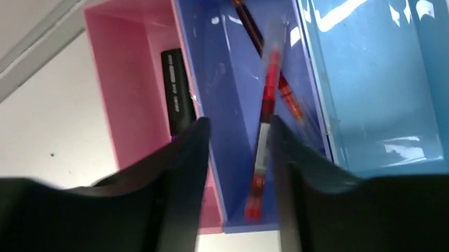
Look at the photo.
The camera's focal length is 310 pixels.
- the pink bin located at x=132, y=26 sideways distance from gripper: Left by 92 millimeters.
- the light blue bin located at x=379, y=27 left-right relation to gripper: Right.
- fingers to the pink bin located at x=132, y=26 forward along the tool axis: 119 millimeters.
